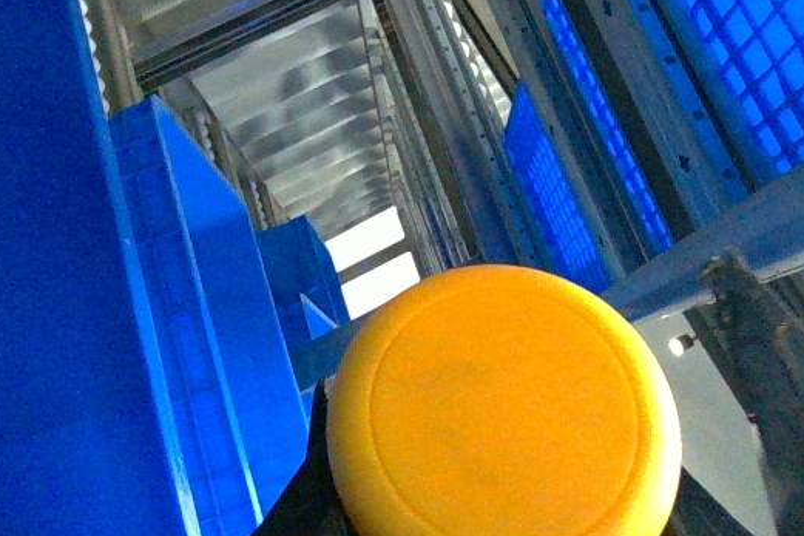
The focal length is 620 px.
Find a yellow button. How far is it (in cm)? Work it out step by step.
Position in the image: (503, 436)
Opposite edges: (327, 441), (681, 441)
Apparent size = 681 − 327 = 354 px
Actual size ≈ 3.8 cm
Distance from the camera = focal length × actual size ÷ apparent size = 620 × 3.8 ÷ 354 = 6.7 cm
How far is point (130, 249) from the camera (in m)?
0.37
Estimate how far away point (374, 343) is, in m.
0.07
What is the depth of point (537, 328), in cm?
6.8
